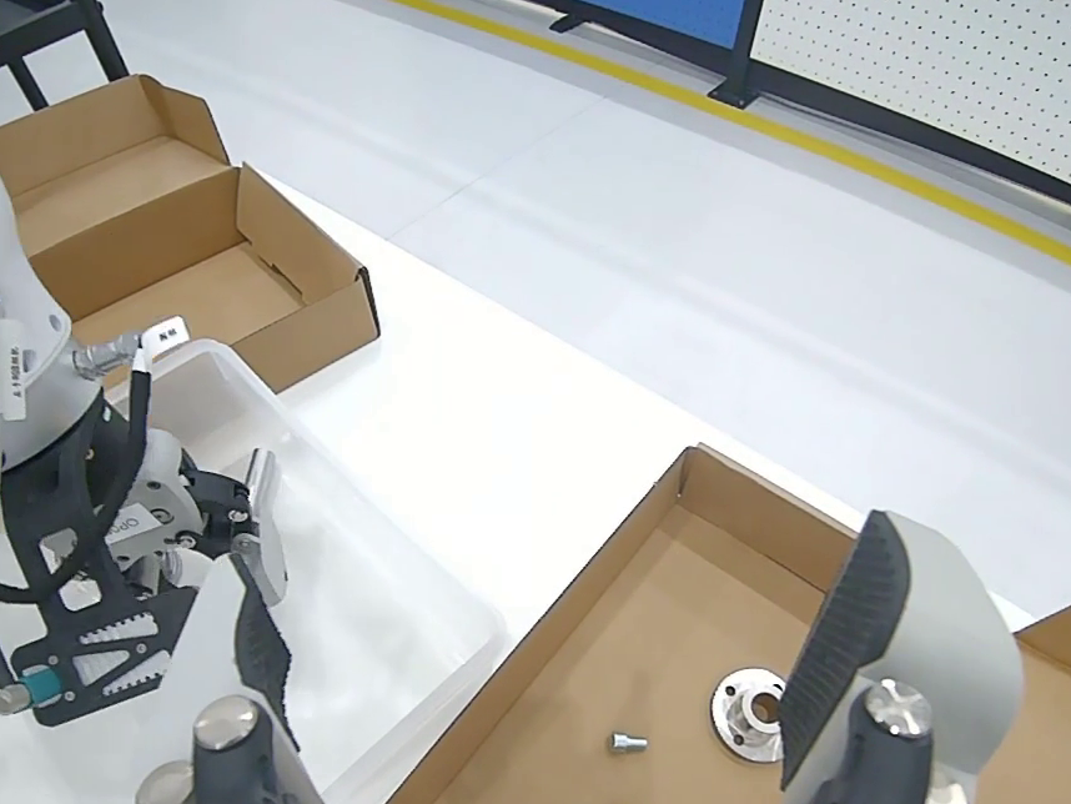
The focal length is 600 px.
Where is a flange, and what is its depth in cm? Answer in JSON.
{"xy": [748, 707], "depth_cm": 34.7}
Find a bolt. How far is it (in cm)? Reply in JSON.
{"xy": [625, 744], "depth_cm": 34.0}
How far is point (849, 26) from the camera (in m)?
1.354
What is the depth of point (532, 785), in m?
0.332
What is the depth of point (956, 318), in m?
1.197
